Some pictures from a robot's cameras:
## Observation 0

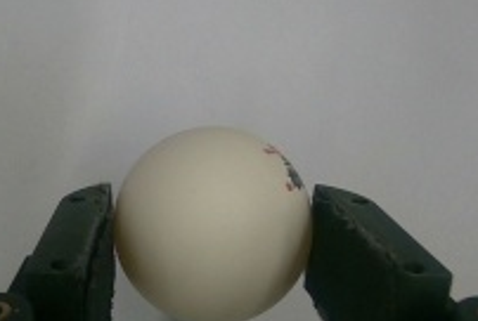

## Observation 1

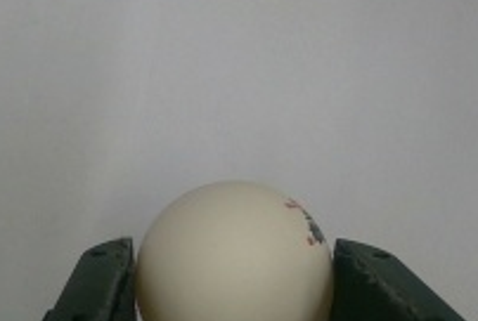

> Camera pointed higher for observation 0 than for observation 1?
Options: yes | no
no
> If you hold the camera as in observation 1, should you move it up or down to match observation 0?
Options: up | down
down
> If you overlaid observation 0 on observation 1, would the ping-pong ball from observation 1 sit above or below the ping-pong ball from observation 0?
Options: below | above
below
